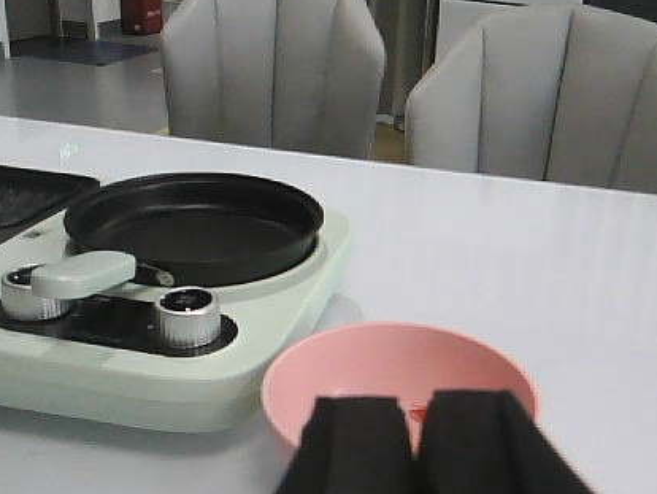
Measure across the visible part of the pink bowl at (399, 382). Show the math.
Physical size ≈ 13.0 cm
Edges: (262, 384), (534, 384)
Size in pixels = 534 − 262 = 272 px
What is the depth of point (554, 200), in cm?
83.8
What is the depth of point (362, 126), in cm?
172.1
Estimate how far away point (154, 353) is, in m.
0.385
